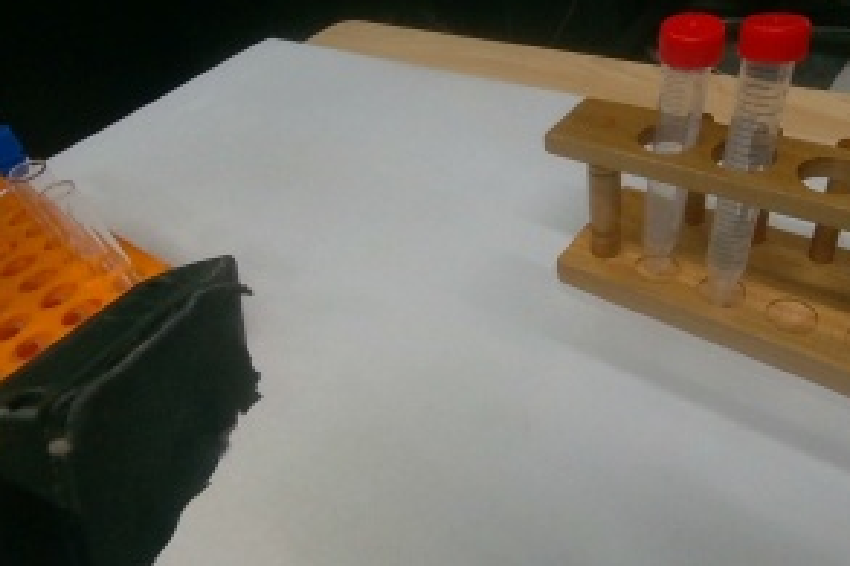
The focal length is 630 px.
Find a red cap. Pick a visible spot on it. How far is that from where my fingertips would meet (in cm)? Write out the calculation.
Where the fingertips would meet: pixel (536, 282), depth: about 11.2 cm
Red cap: pixel (694, 30), depth: about 20.5 cm
Ahead = object depth - fingertip depth = 20.5 - 11.2 = 9.3 cm
Right of the fingertips: about 5.9 cm
Down from the fingertips: about -7.7 cm
Distance = sqrt(ahead^2 + right^2 + down^2) = sqrt(9.3^2 + 5.9^2 + (-7.7)^2) = 13.4 cm
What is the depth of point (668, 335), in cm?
27.7
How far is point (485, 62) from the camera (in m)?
0.56
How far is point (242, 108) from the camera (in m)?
0.53
